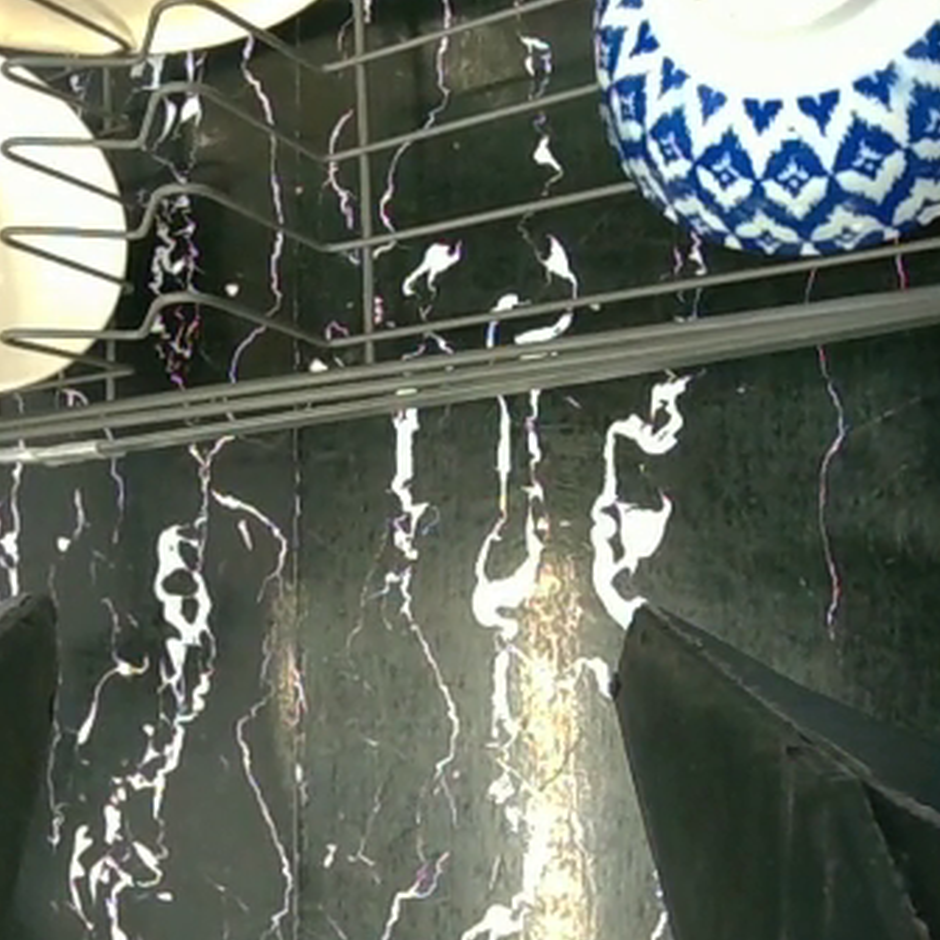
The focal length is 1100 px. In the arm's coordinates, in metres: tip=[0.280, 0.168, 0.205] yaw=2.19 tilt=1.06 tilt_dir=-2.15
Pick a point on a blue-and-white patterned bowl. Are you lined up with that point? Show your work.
Blue-and-white patterned bowl: at (846, 12)
Spot straight below the gripper: (701, 598)
Offset right in the image ≈ 0.054 m
Offset up in the image ≈ 0.122 m
Image right, in the arm's axes = (cos(yaw), sin(yaw)) = (cos(2.19), sin(2.19)) = (-0.580, 0.814)
Image up, in the arm's axes = (-sin(yaw), cos(yaw)) = (-0.814, -0.580)
Move = offset right × image right + offset up × image up = 0.054 × (-0.580, 0.814) + 0.122 × (-0.814, -0.580) = (-0.131, -0.027) m
New position = tip + move = (0.280, 0.168) + (-0.131, -0.027) = (0.149, 0.141) m
Length of the move = √((-0.131)² + (-0.027)²) = 0.134 m
Lined up (within 0.02 m)? 0.134 ≥ 0.02, so no
